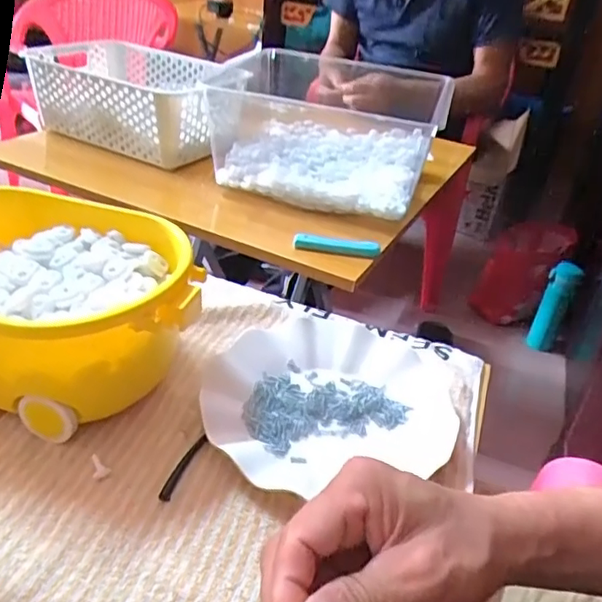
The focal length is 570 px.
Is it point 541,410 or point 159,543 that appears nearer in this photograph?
point 159,543

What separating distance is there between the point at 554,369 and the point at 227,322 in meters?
1.129

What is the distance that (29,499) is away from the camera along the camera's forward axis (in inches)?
13.74

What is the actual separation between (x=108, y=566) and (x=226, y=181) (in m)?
0.535

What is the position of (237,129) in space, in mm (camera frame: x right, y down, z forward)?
(-97, -262, 874)

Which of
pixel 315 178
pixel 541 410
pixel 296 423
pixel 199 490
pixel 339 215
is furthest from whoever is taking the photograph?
pixel 541 410

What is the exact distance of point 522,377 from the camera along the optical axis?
1392mm

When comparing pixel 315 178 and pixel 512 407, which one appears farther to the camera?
pixel 512 407

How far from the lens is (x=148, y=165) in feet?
2.663

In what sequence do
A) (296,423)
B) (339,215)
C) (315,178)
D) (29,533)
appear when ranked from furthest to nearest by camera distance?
1. (315,178)
2. (339,215)
3. (296,423)
4. (29,533)

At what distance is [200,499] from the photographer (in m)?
0.362

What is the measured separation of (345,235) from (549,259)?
0.982 metres

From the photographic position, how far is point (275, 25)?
177.0 centimetres

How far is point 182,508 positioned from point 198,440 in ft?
0.182

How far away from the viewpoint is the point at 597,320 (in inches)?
53.87

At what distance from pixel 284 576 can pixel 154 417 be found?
0.197m

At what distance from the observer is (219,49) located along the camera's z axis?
82.20 inches

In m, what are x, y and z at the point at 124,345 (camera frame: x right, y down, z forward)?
(-0.111, 0.028, 0.360)

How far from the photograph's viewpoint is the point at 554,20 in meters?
1.536

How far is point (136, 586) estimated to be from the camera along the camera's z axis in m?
0.314

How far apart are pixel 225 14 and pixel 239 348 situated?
1824mm

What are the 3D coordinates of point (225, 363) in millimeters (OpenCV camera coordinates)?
(-58, 48, 441)

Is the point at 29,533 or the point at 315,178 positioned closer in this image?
the point at 29,533
